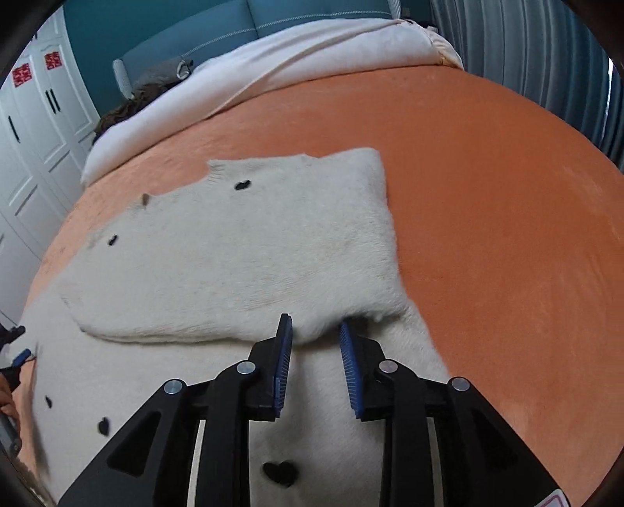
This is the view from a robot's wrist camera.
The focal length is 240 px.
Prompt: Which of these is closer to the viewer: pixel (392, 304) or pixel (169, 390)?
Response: Pixel (169, 390)

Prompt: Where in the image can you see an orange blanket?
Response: (507, 234)

